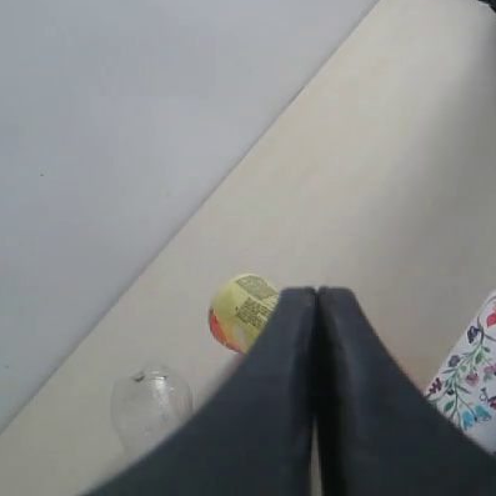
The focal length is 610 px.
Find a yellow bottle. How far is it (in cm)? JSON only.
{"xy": [243, 309], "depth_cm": 49.0}
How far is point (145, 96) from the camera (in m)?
0.72
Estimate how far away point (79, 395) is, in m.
0.61
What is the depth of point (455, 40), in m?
0.79
